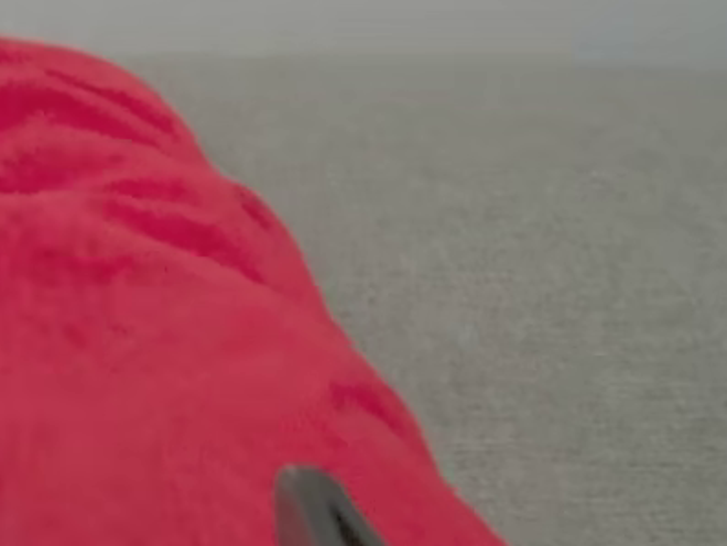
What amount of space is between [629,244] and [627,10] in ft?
0.620

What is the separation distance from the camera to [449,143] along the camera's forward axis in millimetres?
325

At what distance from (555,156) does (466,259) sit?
0.059 metres

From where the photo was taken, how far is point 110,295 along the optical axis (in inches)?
8.73

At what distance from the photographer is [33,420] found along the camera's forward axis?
0.647ft

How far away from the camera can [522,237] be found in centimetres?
29.8

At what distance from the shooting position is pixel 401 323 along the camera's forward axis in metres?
0.268

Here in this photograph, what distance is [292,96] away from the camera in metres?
0.337

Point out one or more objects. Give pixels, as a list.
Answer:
- garment (30, 354)

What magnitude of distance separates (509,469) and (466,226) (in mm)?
86

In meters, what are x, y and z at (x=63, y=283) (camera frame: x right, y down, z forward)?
(-0.076, 0.002, 0.224)

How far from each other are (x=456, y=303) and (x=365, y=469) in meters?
0.091

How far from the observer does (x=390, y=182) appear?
1.014 feet

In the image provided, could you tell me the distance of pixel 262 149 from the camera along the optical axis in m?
0.315

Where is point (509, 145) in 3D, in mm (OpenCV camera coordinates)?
(46, -41, 328)
